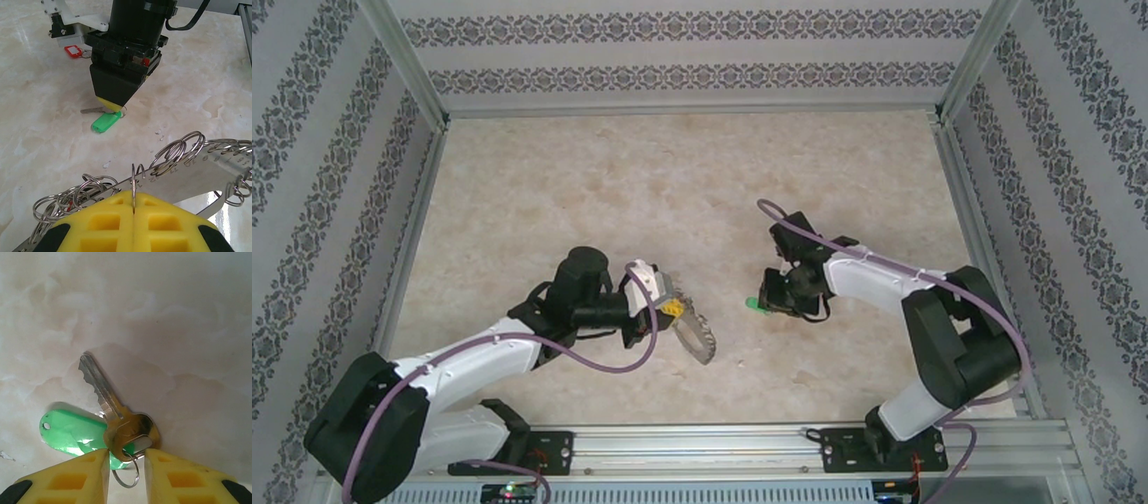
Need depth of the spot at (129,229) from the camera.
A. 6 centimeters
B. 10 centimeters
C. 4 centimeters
A
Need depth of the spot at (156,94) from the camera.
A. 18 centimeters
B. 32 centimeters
B
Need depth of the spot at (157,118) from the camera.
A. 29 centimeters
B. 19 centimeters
A
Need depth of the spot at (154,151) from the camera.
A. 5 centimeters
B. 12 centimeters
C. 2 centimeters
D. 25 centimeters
D
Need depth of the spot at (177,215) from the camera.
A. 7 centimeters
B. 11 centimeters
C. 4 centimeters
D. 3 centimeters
A
